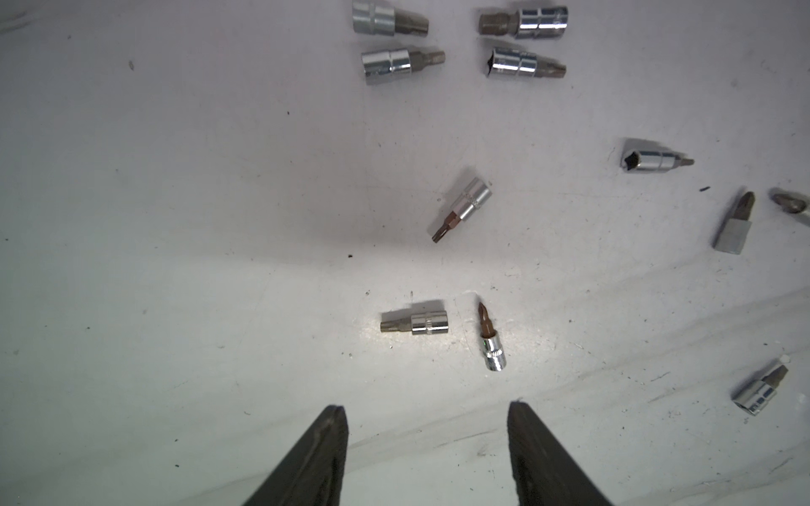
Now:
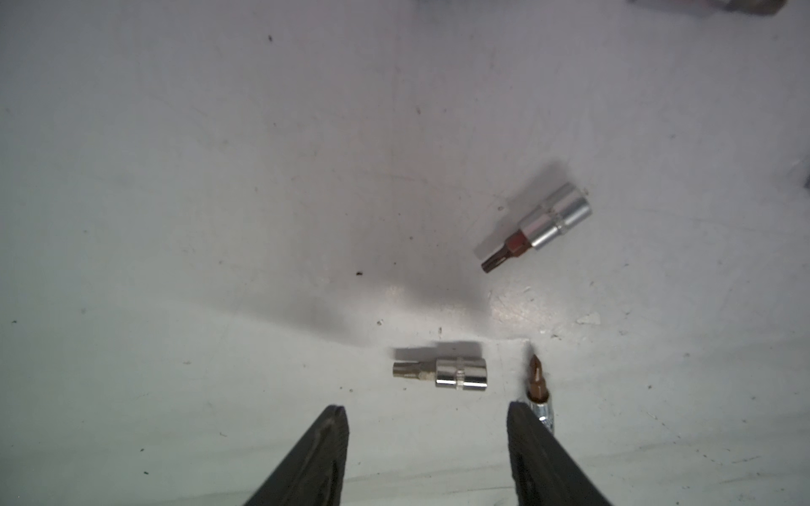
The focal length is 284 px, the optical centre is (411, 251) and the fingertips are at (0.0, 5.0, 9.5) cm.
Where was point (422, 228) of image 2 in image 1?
[390, 218]
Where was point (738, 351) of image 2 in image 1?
[621, 283]
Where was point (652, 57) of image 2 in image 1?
[508, 103]
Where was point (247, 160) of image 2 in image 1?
[271, 186]
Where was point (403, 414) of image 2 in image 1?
[393, 370]
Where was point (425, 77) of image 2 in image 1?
[381, 125]
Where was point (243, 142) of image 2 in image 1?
[269, 175]
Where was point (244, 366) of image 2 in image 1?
[266, 344]
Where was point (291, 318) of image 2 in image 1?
[302, 299]
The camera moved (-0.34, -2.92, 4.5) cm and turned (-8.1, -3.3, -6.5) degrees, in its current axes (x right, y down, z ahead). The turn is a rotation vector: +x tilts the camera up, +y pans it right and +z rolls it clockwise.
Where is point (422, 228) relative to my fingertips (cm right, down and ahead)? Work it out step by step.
Same point in image 1: (390, 218)
Lens distortion: small
Without the rotation = (390, 218) rotated by (8.1, 3.3, 6.5) degrees = (412, 175)
Shift in y = 175 - 228 = -53 px
Pixels from centre = 175 - 251 = -76 px
Depth = (focal length · move down - pixels from centre · move ahead) / shift = (284 · (-2.92) - (-76) · 4.5) / (-53) = (-829.28 - (-342)) / (-53) = -487.28 / (-53) = 9.2 cm
Right of the camera = (x - centre x) · depth / focal length = (422 - 411) · 9.2 / 284 = 0.4 cm
Down from the camera = (y - centre y) · depth / focal length = (228 - 251) · 9.2 / 284 = -0.7 cm
From the fingertips = (right, down, depth) - fingertips = (0.4, -0.7, 9.2) - (0.0, 5.0, 9.5) = (0.4, -5.7, -0.3) cm
Would the fingertips close on that exact spot? no
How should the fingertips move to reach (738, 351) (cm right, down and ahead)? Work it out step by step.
Same point in image 1: (621, 283)
Lens distortion: small
Without the rotation = (621, 283) rotated by (8.1, 3.3, 6.5) degrees = (642, 269)
Shift in x = 642 - 738 = -96 px
Pixels from centre = 642 - 411 = 231 px
Depth = (focal length · move right - pixels from centre · move ahead) / shift = (284 · (-0.34) - 231 · 4.5) / (-96) = (-96.56 - 1039.5) / (-96) = -1136.06 / (-96) = 11.8 cm
Right of the camera ≈ 13.6 cm
Down from the camera ≈ 3.9 cm
From the fingertips = (right, down, depth) - fingertips = (13.6, 3.9, 11.8) - (0.0, 5.0, 9.5) = (13.6, -1.1, 2.3) cm
Would the fingertips close on that exact spot? no
